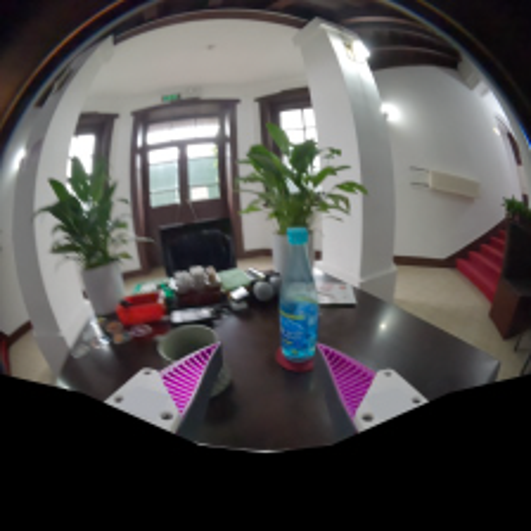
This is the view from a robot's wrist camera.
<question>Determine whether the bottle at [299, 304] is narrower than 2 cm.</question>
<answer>no</answer>
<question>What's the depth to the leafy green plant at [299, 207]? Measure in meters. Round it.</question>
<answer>0.67 m</answer>
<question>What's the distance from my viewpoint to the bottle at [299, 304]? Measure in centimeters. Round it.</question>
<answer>28 cm</answer>
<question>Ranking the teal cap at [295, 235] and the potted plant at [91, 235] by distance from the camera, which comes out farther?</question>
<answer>the potted plant</answer>
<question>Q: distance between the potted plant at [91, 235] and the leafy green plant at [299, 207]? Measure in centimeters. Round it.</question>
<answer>69 cm</answer>
